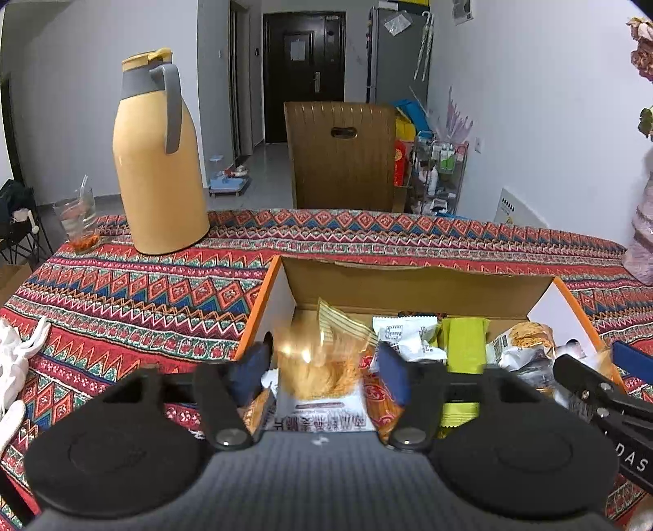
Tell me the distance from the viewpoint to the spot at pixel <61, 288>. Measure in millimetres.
352 millimetres.
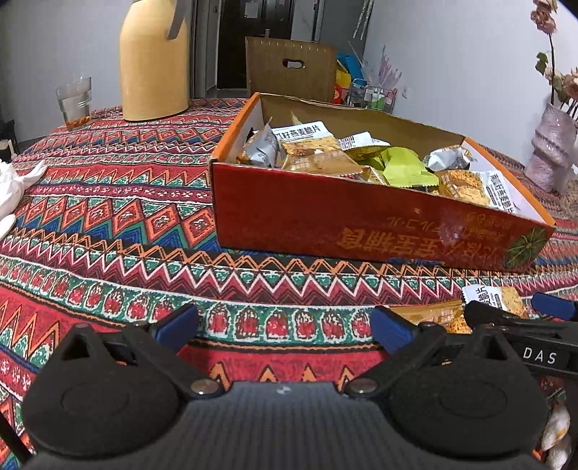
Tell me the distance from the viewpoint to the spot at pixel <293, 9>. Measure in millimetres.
3191 millimetres.
